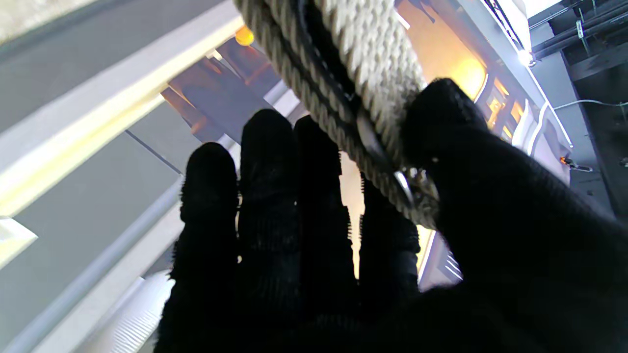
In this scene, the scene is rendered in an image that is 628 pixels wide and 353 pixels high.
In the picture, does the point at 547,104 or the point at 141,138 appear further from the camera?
the point at 547,104

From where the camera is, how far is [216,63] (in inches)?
15.83

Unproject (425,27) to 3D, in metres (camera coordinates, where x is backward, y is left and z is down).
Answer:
(-0.719, -0.300, -0.403)

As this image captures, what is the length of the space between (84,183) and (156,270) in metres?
0.125

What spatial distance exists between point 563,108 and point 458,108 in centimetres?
418.4

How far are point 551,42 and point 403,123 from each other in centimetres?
478.4

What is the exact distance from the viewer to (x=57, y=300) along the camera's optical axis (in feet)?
0.852

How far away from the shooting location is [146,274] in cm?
29.7

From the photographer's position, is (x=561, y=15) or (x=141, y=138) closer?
(x=141, y=138)

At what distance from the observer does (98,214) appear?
291 millimetres

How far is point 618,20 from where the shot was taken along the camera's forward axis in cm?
293.3

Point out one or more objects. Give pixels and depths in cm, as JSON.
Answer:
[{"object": "metal buckle", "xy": [404, 184], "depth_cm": 9.2}]

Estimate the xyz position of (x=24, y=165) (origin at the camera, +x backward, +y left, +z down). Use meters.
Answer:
(-0.272, 0.300, -0.011)

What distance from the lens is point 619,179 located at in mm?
2546

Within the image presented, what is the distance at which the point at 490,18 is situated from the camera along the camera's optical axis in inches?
34.96

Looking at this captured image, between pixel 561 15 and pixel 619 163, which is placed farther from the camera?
pixel 561 15

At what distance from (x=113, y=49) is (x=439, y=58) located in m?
0.719

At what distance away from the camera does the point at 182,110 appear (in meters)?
0.361
